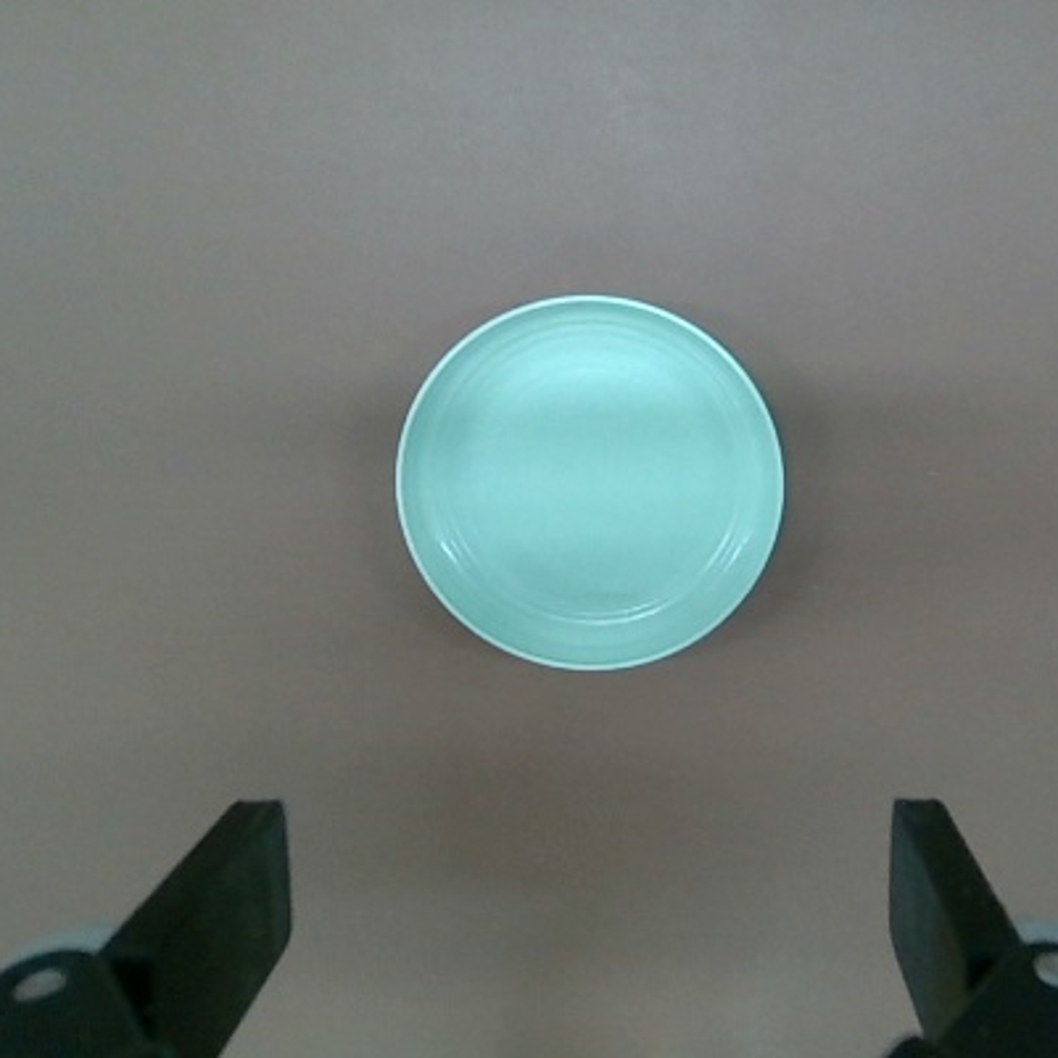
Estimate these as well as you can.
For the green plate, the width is 8 inches.
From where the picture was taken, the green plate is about 21 inches away.
